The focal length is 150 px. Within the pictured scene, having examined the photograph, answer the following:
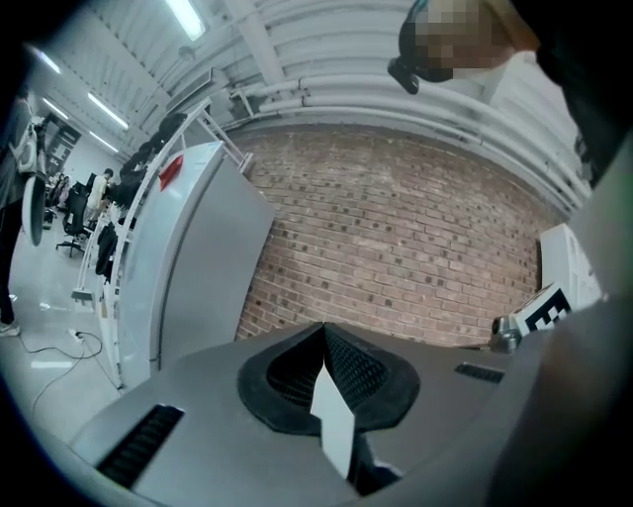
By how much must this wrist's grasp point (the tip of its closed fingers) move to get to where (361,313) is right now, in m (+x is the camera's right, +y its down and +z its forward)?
(0.210, 0.274, 0.627)

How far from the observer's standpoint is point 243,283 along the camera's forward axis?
767 mm

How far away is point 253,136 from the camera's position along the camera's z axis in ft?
4.294

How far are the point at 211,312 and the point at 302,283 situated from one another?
0.486 metres

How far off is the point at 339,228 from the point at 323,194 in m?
0.264

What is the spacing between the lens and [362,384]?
5.8 cm

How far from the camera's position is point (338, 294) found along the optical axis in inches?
30.82

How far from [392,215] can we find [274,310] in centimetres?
89.7

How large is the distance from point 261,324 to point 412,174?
4.535ft

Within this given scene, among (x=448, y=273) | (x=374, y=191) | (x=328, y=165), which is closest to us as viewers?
(x=448, y=273)

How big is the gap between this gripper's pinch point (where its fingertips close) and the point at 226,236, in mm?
634

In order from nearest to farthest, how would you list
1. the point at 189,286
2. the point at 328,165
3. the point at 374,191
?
the point at 189,286 → the point at 374,191 → the point at 328,165

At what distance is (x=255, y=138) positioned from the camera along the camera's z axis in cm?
128.8

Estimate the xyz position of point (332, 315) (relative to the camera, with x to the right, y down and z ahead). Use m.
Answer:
(0.068, 0.344, 0.762)

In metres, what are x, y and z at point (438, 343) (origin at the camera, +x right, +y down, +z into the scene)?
(0.646, 0.502, 0.611)

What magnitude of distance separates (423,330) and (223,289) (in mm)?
1039

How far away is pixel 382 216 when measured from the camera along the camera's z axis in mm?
836

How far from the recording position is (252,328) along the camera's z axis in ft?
2.708

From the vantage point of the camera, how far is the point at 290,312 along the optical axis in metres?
0.809

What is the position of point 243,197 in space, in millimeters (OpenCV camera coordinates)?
(-343, -242, 610)

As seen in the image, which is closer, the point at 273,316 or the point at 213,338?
the point at 213,338

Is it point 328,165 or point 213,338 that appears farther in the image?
point 328,165

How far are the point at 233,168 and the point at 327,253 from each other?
622mm

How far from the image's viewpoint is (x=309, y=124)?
1182 mm

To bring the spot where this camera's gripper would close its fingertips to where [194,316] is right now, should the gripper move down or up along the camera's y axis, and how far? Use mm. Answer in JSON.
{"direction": "down", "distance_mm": 213}

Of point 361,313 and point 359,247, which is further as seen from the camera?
point 359,247

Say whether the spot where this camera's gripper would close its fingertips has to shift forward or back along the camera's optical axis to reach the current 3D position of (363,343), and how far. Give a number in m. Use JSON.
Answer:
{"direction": "back", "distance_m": 0.040}
